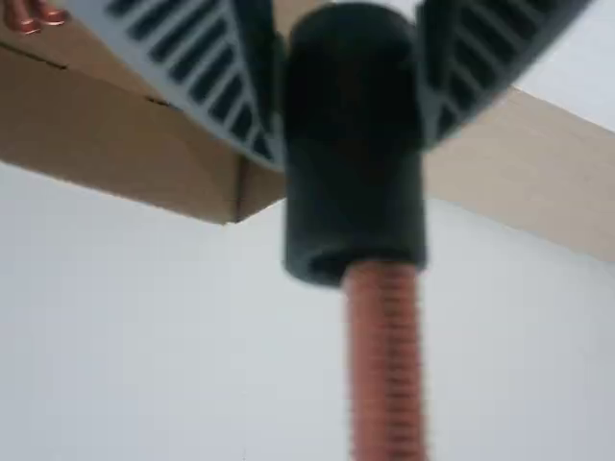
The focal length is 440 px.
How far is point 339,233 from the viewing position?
3.15 inches

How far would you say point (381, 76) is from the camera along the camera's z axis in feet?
0.29

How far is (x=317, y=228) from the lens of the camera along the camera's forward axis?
0.08 meters

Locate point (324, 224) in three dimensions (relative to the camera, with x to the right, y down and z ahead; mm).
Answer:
(4, 0, 81)

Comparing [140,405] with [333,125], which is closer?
[333,125]

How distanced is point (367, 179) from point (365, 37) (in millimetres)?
31

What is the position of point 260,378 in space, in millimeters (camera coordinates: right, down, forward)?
(-46, 174, 490)

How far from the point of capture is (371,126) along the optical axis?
8.4 centimetres

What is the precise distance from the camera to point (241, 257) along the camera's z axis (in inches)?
19.33

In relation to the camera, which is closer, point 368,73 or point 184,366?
point 368,73

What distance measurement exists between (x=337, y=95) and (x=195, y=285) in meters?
0.43

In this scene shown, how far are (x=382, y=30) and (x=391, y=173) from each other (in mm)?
31

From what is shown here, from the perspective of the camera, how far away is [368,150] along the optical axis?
83 mm

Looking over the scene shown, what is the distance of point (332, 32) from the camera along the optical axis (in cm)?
9.1

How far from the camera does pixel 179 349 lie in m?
0.48

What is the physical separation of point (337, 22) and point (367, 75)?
0.047 ft
